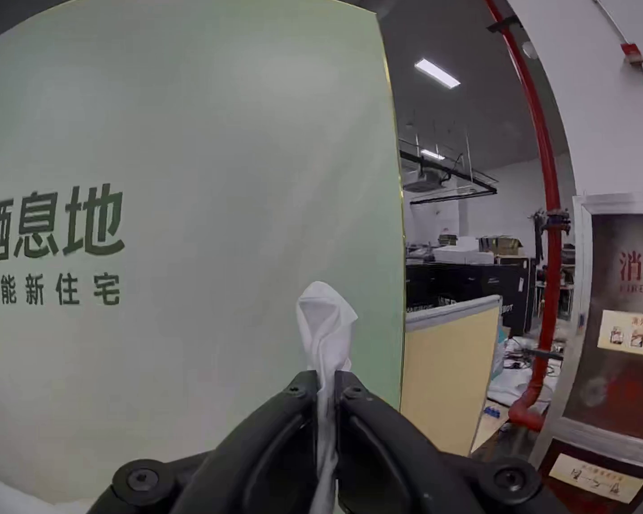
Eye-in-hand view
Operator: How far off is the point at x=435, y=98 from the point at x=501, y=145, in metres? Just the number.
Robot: 3.01
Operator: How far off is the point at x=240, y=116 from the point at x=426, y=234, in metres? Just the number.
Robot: 7.26
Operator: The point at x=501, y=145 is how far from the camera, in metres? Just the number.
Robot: 5.98
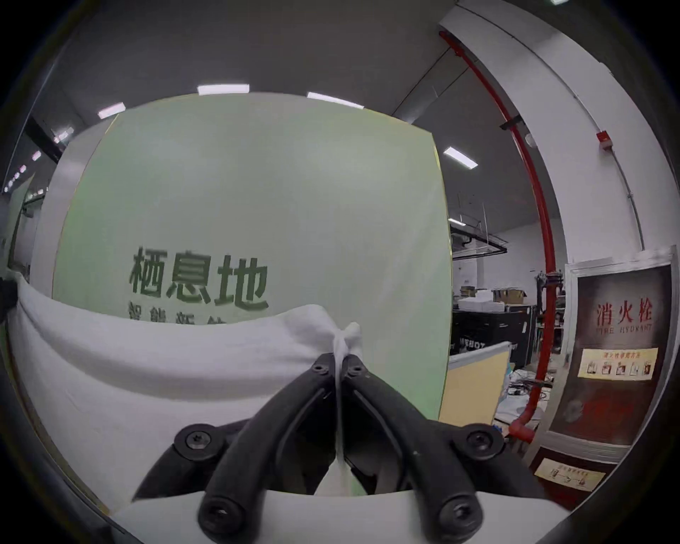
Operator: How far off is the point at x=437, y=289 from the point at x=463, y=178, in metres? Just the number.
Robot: 6.45
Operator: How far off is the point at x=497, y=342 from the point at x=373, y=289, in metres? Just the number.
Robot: 2.40
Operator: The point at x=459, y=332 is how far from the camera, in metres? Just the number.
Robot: 2.43
